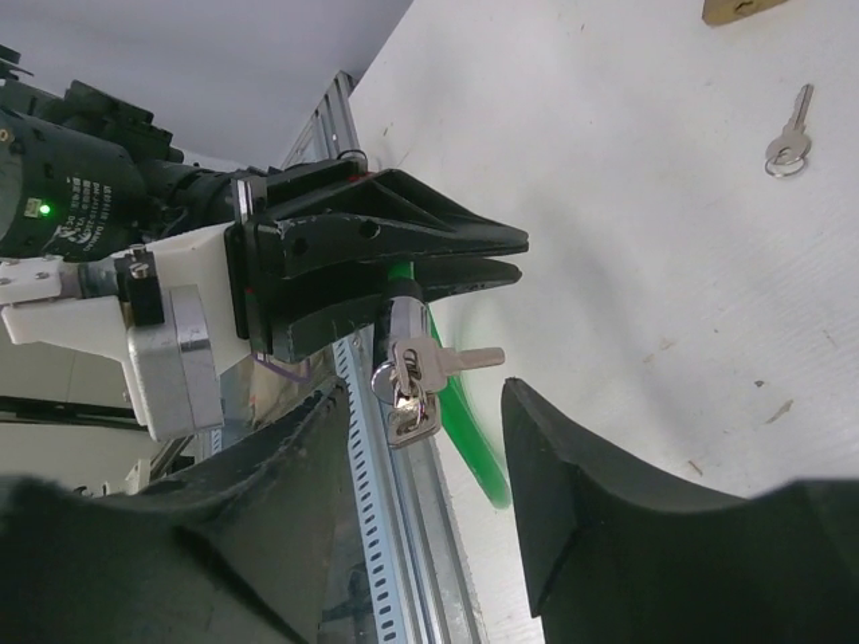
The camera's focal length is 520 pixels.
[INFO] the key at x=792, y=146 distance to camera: 270mm
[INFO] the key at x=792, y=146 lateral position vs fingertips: 190mm to the right
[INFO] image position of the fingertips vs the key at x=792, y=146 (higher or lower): lower
